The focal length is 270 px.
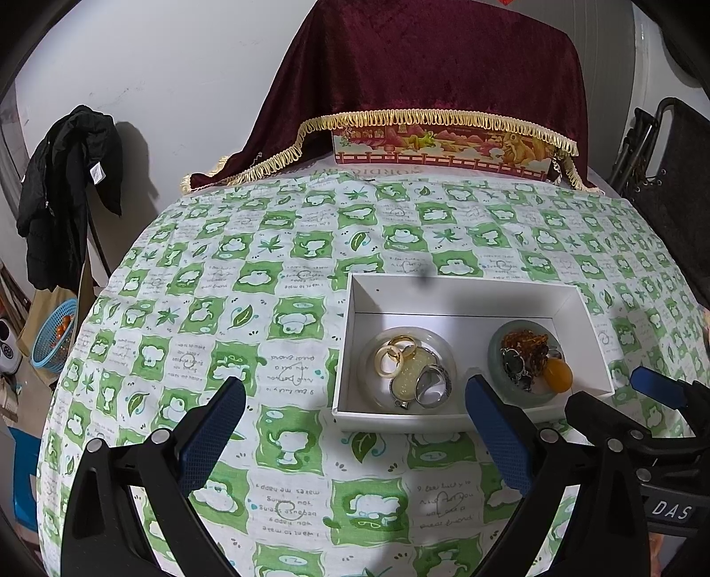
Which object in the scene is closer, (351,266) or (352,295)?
(352,295)

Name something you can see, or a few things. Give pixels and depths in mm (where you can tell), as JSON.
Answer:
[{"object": "maroon cloth", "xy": [435, 58]}, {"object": "green-and-white checked tablecloth", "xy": [274, 283], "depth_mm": 242}, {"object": "pale clear dish", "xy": [368, 381]}]

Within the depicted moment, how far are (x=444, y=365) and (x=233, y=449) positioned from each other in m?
0.16

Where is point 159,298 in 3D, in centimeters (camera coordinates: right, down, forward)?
(-21.1, -0.4, 23.9)

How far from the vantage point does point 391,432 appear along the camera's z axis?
6.11 inches

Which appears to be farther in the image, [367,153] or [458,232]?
[367,153]

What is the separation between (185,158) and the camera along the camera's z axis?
2.007 feet

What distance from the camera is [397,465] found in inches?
5.67

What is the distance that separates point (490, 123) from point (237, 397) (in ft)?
1.55

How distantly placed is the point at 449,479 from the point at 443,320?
4.69 inches

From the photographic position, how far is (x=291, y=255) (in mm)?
268

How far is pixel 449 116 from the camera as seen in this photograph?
33.1cm

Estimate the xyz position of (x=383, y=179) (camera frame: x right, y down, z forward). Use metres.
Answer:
(0.038, -0.175, 0.360)

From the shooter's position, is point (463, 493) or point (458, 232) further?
point (458, 232)

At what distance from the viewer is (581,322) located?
0.521ft

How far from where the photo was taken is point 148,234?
1.059 feet

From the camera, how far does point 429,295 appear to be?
193mm

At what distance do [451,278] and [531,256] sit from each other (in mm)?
147
